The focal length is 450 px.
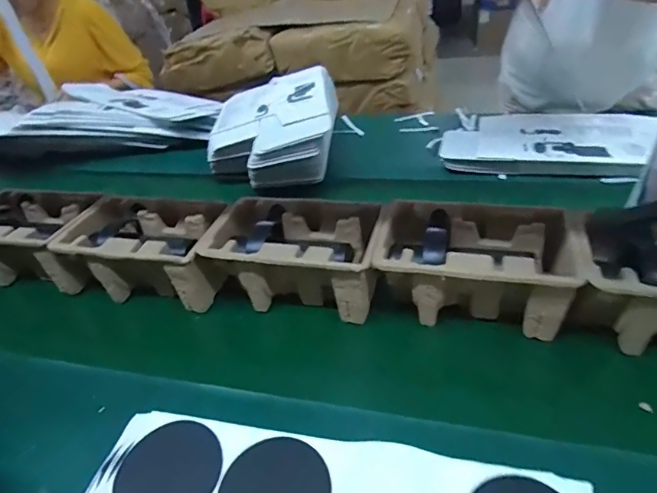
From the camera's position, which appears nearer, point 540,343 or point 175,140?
point 540,343

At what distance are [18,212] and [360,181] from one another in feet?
2.027

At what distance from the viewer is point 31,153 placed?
3.615 ft

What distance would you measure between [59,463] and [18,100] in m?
2.190

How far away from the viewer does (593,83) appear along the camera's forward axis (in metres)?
0.993

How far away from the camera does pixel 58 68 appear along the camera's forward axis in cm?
154.7

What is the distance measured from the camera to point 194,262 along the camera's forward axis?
58.1cm

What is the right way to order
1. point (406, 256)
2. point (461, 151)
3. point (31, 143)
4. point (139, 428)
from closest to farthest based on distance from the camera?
1. point (139, 428)
2. point (406, 256)
3. point (461, 151)
4. point (31, 143)

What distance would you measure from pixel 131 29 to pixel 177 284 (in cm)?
207.8

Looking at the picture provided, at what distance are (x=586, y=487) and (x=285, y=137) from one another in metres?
0.732

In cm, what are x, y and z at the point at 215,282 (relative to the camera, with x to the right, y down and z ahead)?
(-16.2, 5.1, 64.6)

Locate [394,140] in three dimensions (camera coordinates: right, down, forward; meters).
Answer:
(0.156, -0.249, 1.057)

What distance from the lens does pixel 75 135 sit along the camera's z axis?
1.085m

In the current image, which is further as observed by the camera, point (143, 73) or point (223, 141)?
point (143, 73)

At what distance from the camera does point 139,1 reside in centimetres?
241.3

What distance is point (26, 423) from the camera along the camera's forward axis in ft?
1.669

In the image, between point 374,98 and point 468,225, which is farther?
point 374,98

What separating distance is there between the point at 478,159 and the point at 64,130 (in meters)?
0.952

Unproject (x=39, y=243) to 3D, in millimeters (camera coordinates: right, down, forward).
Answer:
(-413, -5, 642)

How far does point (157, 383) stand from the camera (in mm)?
534

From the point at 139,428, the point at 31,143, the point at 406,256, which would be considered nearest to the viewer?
the point at 139,428

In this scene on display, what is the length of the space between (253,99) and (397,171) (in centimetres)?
39.6

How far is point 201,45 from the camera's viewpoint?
1.829 m
